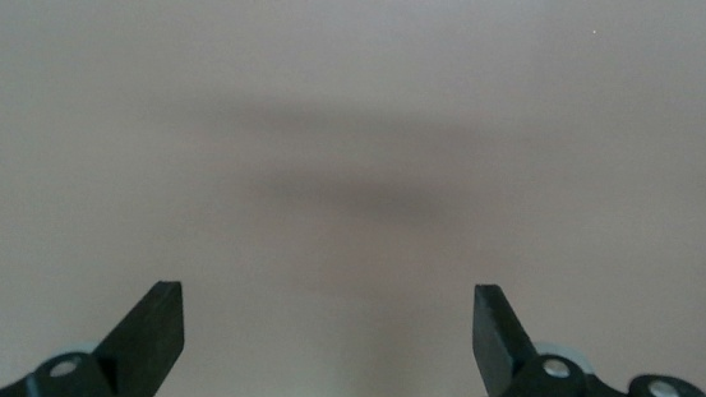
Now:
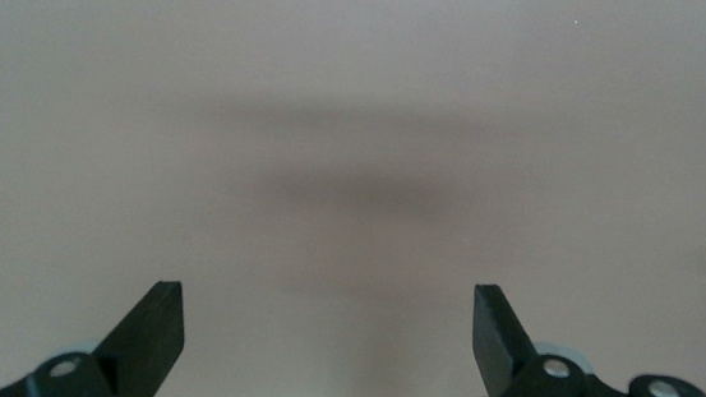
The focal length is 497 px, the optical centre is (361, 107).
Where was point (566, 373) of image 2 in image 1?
on the gripper
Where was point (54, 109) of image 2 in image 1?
[72, 99]
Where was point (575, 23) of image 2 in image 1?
[593, 33]
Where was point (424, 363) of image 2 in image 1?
[430, 364]
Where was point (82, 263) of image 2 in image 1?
[93, 254]
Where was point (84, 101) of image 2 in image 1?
[103, 93]
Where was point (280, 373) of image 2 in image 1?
[286, 370]
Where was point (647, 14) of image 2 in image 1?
[664, 27]
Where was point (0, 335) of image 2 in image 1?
[8, 323]
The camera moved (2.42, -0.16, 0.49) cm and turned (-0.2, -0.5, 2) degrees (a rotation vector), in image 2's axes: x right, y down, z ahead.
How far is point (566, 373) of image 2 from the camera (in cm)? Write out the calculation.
Same point in image 1: it moves with the camera, so can't triangulate
Estimated depth: about 10.2 cm
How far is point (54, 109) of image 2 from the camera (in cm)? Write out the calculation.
Same point in image 1: (72, 99)
Lens distortion: small
With the camera's turn undone = (72, 99) rotated by (0.2, 0.5, -2) degrees = (78, 107)
Disparity in x = 78 - 54 = 24 px
Pixels from centre = 78 - 361 = -283 px
Depth = (focal length * move right - pixels from centre * move ahead) / disparity = (497 * 2.42 - (-283) * 0.49) / 24 = (1202.74 - (-138.67)) / 24 = 1341.41 / 24 = 55.9 cm
